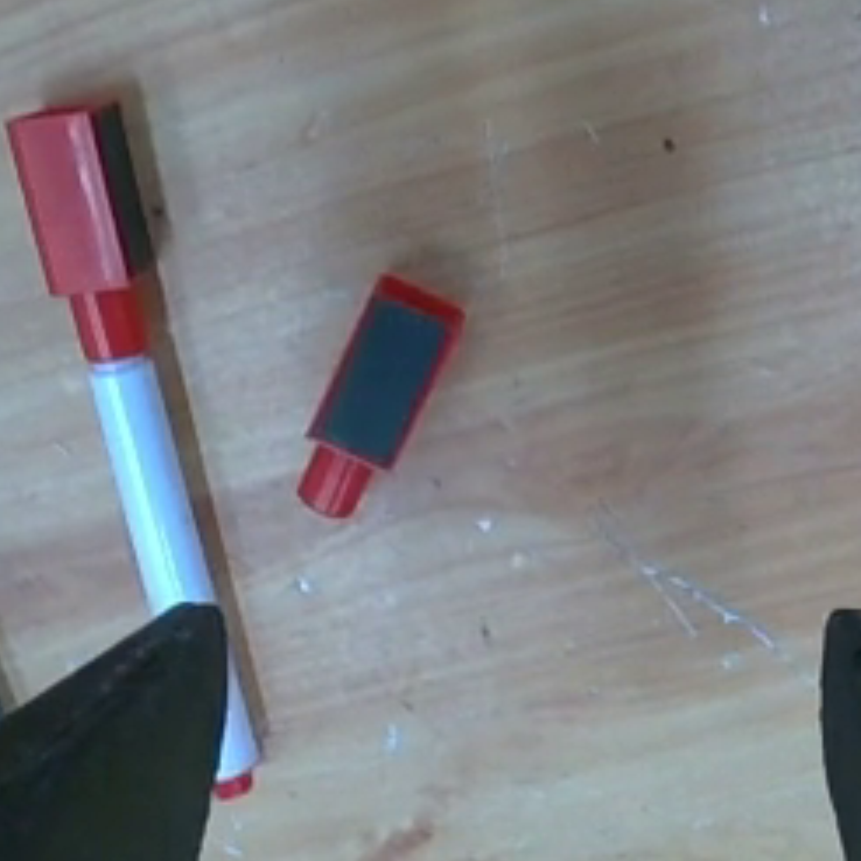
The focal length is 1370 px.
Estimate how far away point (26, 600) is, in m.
0.21
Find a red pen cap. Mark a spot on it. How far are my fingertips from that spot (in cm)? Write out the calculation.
Where the fingertips would meet: pixel (473, 640), depth ≈ 14.9 cm
Red pen cap: pixel (71, 152), depth ≈ 17.3 cm
Forward = object depth - fingertip depth = 17.3 - 14.9 = 2.4 cm
Right of the fingertips ≈ -5.2 cm
Down from the fingertips ≈ -5.9 cm
Total distance = √(forward² + right² + down²) = √(2.4² + (-5.2)² + (-5.9)²) = 8.2 cm
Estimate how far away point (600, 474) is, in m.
0.20
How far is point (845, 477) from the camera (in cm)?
20.0
